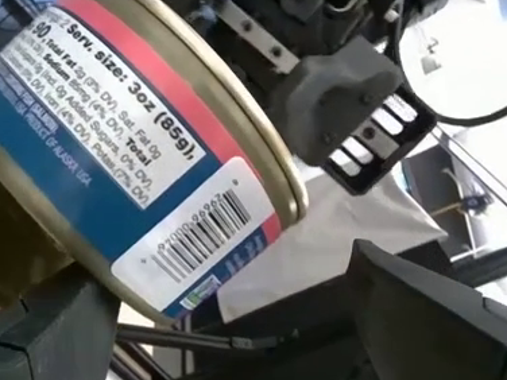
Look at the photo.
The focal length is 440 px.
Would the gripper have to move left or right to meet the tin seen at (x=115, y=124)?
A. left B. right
A
